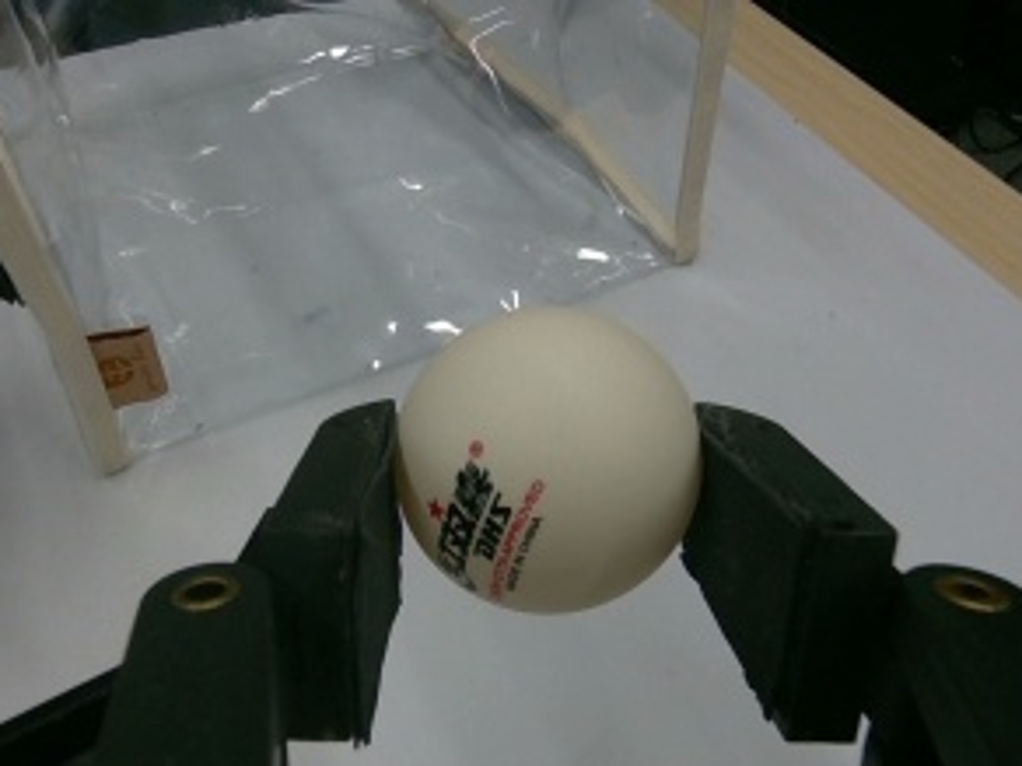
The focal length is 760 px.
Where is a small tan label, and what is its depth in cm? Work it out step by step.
Location: (120, 365)
Opposite edges: (101, 373), (155, 357)
Apparent span = sqrt((155 - 101)**2 + (373 - 357)**2) = 56 px
Actual span ~ 1.6 cm
Distance from the camera = focal length * actual span / apparent span = 760 * 1.6 / 56 = 21.7 cm
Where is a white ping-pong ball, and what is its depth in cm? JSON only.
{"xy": [547, 459], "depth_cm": 7.1}
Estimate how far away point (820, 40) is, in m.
1.483
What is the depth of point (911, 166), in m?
0.418
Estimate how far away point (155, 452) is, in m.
0.262
